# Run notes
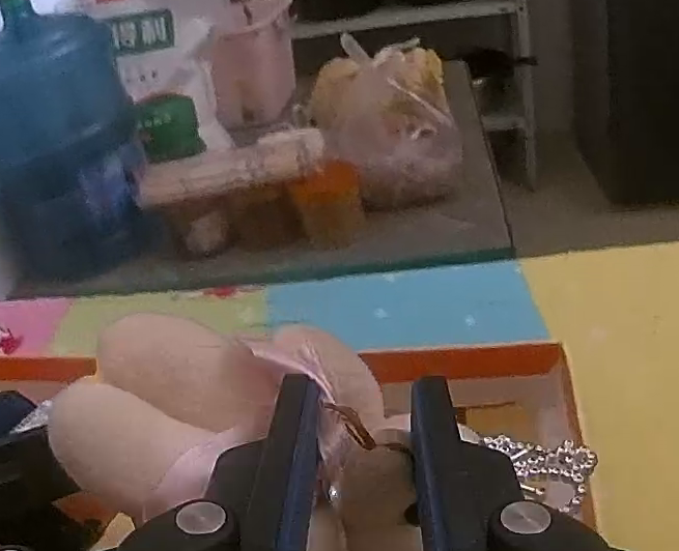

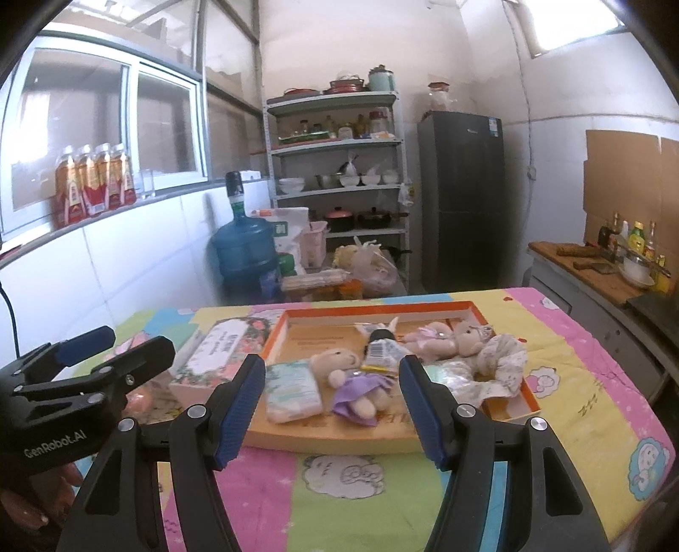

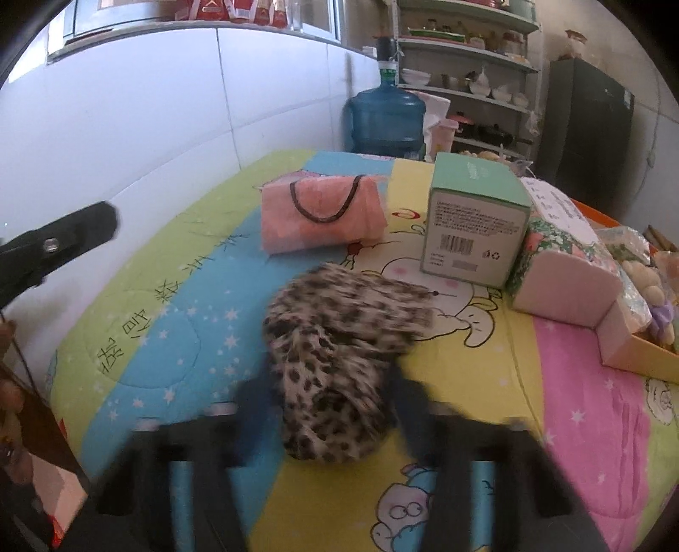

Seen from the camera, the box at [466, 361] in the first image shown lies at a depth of nine inches.
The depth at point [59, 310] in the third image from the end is fourteen inches.
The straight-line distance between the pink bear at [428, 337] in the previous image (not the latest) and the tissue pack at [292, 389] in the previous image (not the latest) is seven inches.
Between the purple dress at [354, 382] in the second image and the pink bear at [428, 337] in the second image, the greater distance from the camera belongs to the pink bear.
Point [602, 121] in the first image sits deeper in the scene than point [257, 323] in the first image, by fifty-three inches.
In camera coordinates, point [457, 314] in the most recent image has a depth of six inches.
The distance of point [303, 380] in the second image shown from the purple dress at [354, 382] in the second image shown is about two inches.
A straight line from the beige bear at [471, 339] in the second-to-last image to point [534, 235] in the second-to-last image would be seventy-one inches long.
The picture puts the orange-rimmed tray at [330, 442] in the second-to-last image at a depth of eight inches.
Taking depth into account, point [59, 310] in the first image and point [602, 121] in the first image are sixty-five inches apart.
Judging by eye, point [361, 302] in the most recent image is five inches from the camera.
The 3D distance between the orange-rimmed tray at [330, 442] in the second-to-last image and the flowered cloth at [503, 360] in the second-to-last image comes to eight inches.
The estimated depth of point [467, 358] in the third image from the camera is five inches.
